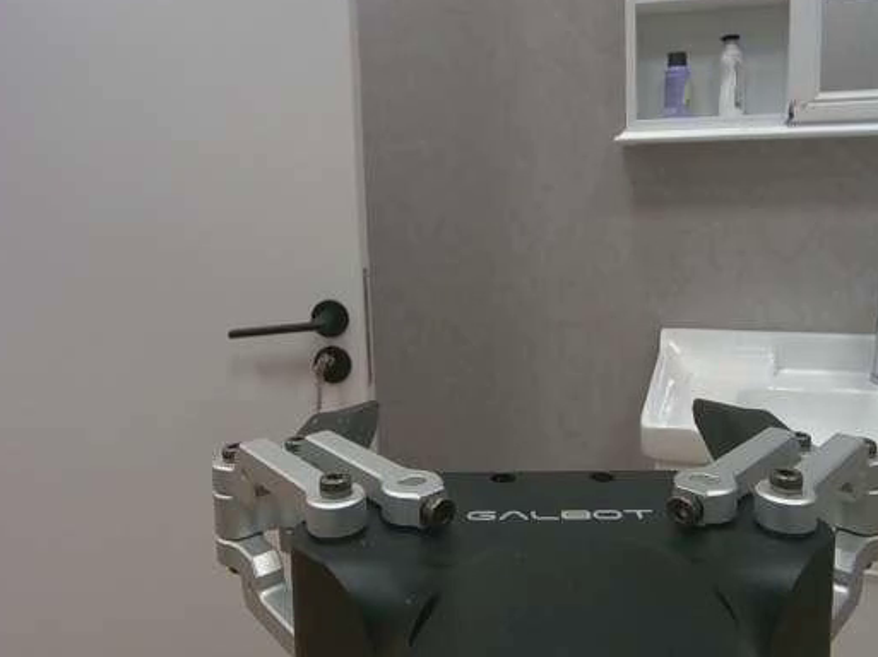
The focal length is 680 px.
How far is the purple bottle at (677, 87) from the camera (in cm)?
101.5
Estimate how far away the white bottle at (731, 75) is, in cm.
102.8
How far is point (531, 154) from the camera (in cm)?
118.2
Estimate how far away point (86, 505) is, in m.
0.84
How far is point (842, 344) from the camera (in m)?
1.14
